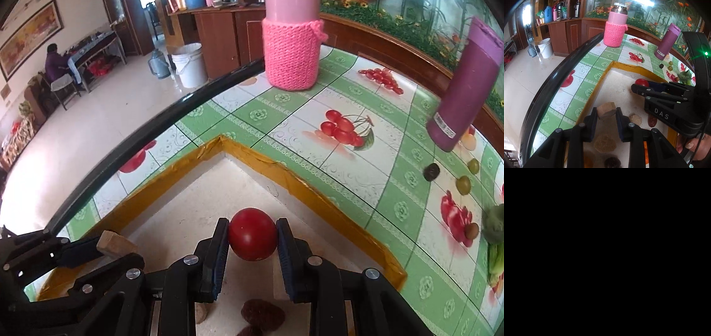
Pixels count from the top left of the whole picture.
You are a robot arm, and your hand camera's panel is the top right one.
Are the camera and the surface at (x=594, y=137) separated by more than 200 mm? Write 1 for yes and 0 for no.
0
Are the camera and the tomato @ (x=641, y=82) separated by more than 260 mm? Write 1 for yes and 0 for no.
0
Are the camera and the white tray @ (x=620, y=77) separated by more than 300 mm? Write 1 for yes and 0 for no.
0
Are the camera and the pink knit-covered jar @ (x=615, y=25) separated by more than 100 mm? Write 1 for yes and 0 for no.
1
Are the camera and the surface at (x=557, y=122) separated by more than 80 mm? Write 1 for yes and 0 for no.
1
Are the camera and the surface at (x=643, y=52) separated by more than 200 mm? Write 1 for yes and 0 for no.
1
